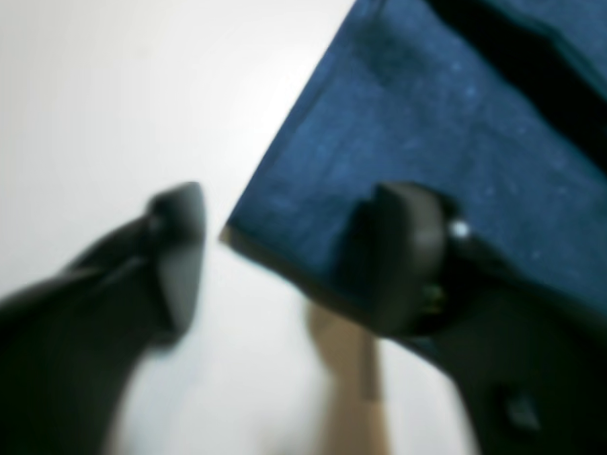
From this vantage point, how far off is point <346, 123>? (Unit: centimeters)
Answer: Approximately 12.9 centimeters
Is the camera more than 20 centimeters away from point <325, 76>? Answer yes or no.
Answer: No
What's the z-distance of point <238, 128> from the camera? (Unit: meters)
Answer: Approximately 0.120 meters
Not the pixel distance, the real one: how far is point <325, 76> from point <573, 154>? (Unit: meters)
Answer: Approximately 0.098 meters
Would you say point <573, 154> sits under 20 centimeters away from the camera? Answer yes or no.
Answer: Yes
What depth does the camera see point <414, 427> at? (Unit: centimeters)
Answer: Approximately 12.1 centimeters
